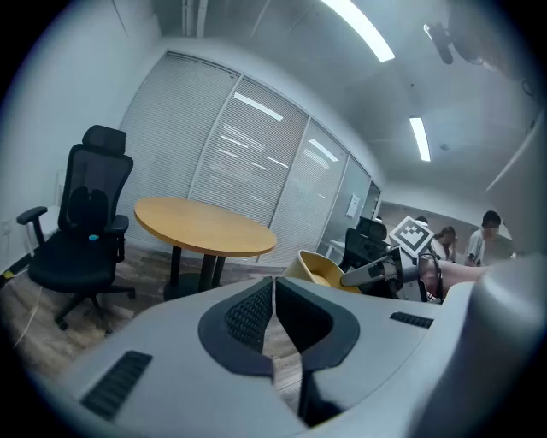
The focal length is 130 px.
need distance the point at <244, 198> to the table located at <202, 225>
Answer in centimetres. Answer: Looks like 110.4 centimetres.
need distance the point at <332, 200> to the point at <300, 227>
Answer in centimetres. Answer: Looks like 95.8 centimetres.
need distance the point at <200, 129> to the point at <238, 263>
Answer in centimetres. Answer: Looks like 202.6 centimetres.
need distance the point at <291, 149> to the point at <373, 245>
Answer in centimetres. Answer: Looks like 180.8 centimetres.
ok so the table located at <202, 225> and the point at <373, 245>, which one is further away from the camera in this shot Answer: The point at <373, 245>, by depth.
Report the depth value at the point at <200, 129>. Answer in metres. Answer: Depth: 1.298 metres.
